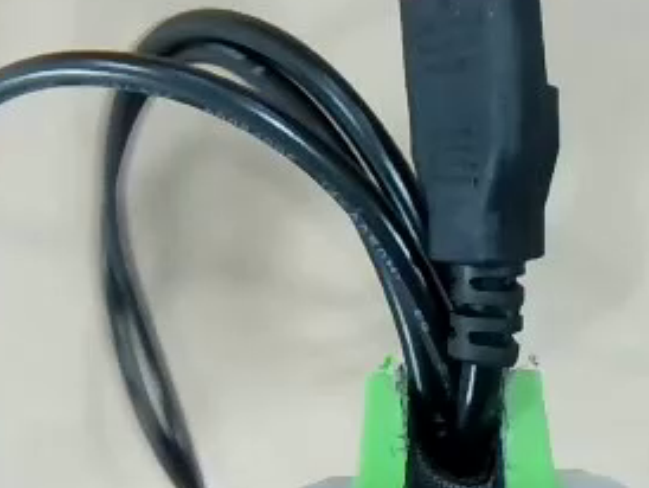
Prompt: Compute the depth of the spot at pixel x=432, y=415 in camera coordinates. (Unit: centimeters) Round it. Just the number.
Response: 14

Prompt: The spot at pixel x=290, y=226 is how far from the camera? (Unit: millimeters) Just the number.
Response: 269

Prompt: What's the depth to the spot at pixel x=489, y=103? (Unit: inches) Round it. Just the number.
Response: 5

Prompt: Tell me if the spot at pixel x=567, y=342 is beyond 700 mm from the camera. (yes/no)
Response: no

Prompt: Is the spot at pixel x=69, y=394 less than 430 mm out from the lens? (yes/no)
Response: yes

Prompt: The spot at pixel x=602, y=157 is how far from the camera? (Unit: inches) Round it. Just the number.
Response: 9

